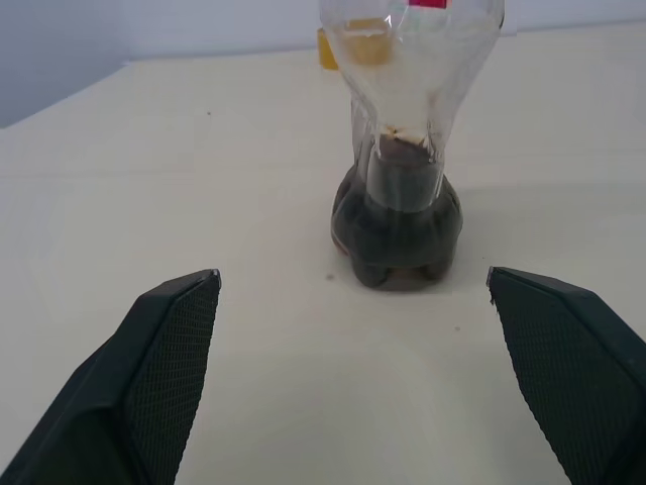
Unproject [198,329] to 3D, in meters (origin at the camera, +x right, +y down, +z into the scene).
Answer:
(-0.027, 0.018, 0.084)

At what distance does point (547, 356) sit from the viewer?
0.08m

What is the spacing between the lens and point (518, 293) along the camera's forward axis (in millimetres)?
88

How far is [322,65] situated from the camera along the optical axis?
497mm

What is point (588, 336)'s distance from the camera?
0.217ft

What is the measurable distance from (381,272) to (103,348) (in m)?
0.13

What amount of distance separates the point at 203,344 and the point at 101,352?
26 millimetres

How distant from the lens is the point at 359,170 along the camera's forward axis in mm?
170

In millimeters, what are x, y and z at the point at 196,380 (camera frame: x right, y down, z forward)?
(-26, 28, 81)

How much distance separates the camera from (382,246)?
167 mm

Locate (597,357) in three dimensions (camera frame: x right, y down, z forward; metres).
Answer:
(0.045, 0.019, 0.064)

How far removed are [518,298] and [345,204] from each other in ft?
0.32

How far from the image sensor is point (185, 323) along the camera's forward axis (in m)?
0.08

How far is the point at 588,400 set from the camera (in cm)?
6.6

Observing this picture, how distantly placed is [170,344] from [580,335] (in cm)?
7.1

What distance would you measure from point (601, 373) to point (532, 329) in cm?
1.9

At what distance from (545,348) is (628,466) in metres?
0.02

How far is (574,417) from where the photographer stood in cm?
6.9
